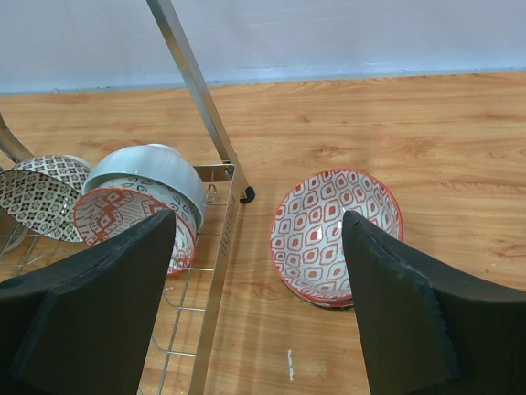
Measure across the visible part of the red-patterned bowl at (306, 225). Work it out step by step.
True size ~ 11.8 cm
Edges: (286, 284), (376, 179)
Size in the image = sqrt((376 - 286)**2 + (284 - 179)**2) = 138 px
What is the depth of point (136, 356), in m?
0.108
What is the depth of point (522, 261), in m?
0.343
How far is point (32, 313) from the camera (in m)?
0.061
